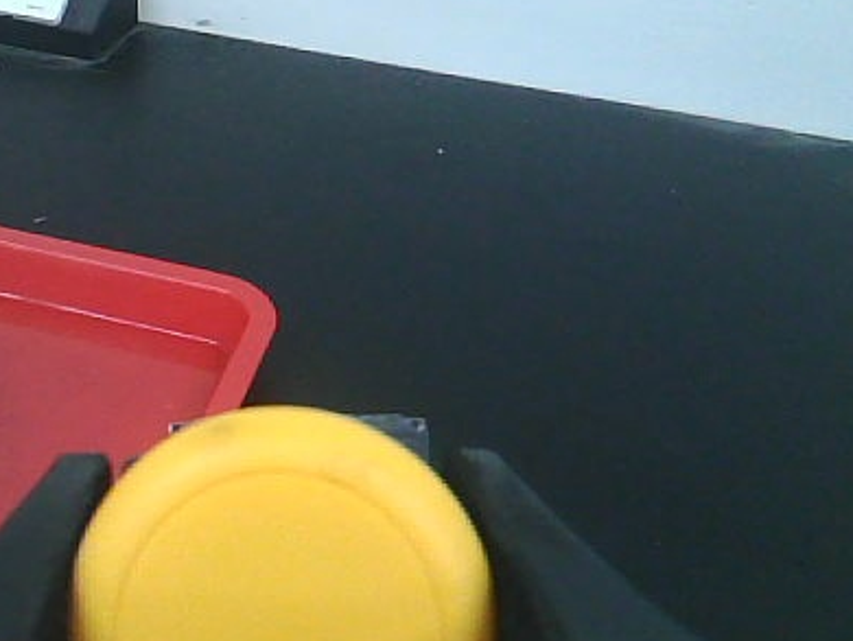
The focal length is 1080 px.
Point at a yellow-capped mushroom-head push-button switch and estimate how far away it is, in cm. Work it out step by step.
Position in the image: (281, 637)
Opposite edges: (71, 614), (495, 614)
Size in pixels = 495 - 71 = 424 px
Actual size: about 3.5 cm
Distance from the camera = focal length * actual size / size in pixels = 1080 * 3.5 / 424 = 8.9 cm
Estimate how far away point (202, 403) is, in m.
0.54
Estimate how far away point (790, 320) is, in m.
0.62
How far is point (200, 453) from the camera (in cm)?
9.5
